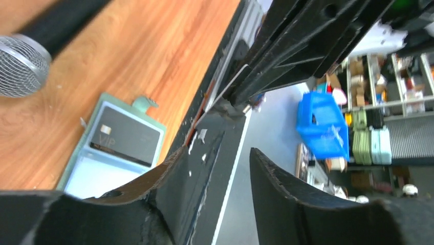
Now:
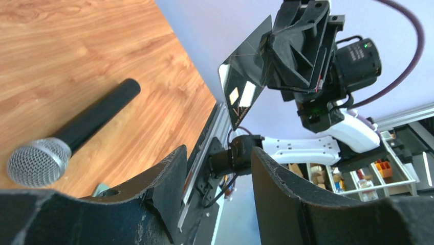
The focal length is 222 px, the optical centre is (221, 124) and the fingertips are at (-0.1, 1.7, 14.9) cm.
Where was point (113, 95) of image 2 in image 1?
out of view
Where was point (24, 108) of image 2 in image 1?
out of view
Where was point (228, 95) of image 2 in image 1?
out of view
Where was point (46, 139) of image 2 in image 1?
[11, 36]
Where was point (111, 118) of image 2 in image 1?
[102, 11]
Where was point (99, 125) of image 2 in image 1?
[83, 19]
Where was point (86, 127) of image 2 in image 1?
[64, 22]
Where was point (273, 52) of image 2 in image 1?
out of view
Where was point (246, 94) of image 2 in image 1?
out of view
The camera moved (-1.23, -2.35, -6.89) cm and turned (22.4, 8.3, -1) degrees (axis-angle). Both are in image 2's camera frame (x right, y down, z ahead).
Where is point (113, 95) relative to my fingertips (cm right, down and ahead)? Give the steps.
Same point in image 1: out of view, so can't triangulate
Depth by eye ≈ 34.9 cm
Right of the camera ≈ -17.1 cm
Down from the camera ≈ -4.7 cm
From the fingertips = (right, down, depth) − fingertips = (-17.1, -4.7, 34.9) − (-0.1, 1.7, 14.9) = (-17.0, -6.4, 20.0) cm
If I closed now, would that point be between the fingertips? no
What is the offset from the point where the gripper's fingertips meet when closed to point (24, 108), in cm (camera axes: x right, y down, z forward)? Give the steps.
Same point in image 1: out of view, so can't triangulate
Depth by eye ≈ 26.7 cm
Right of the camera ≈ -24.0 cm
Down from the camera ≈ -2.0 cm
From the fingertips = (right, down, depth) − fingertips = (-24.0, -2.0, 26.7) − (-0.1, 1.7, 14.9) = (-23.9, -3.7, 11.8) cm
If I closed now, would that point be between the fingertips? no
